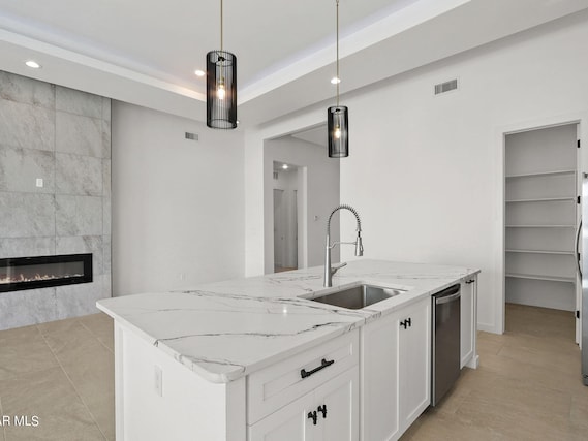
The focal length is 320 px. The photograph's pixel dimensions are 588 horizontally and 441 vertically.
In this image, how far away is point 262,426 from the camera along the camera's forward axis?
1.00m

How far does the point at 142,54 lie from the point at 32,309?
3441 millimetres

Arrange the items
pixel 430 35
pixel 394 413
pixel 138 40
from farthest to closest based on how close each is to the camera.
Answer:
pixel 138 40 > pixel 430 35 > pixel 394 413

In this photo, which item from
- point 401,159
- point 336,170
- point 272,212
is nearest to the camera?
point 401,159

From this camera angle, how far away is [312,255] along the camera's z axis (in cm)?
783

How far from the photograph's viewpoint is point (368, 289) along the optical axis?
2.24m

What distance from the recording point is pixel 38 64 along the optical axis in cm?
364

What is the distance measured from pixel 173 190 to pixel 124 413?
15.2ft

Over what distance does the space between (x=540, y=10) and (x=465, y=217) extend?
2085mm

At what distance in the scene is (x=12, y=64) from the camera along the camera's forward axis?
3642 mm

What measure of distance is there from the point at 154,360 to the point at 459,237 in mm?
3684

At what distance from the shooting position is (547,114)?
332 centimetres

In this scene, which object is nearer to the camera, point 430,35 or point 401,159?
point 430,35

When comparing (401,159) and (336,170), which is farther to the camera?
(336,170)

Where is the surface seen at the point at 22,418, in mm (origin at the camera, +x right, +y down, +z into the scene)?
(-1754, 1282, 2107)

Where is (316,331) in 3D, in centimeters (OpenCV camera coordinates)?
(9, 42, 122)

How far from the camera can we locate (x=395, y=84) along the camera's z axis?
448 cm

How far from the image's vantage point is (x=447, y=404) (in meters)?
2.20

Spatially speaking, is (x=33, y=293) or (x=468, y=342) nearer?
(x=468, y=342)

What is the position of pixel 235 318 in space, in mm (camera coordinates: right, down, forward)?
(-247, 413, 1362)

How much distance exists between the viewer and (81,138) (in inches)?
176

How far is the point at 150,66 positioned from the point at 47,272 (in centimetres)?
299

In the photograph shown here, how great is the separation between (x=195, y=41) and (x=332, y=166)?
5.08 meters
